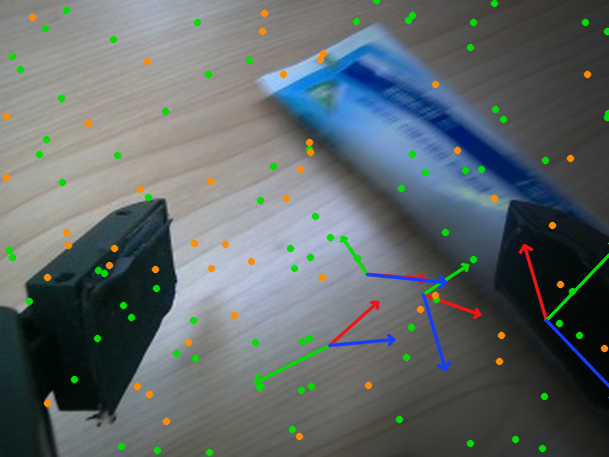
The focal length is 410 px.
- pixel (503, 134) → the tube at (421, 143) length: 5.6cm.
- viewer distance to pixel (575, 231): 8.1cm.
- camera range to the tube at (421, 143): 13.0cm.
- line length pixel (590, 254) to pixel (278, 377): 8.9cm.
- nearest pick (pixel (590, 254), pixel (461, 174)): Pixel (590, 254).
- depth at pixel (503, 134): 16.4cm.
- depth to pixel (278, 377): 12.6cm.
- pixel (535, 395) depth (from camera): 12.8cm.
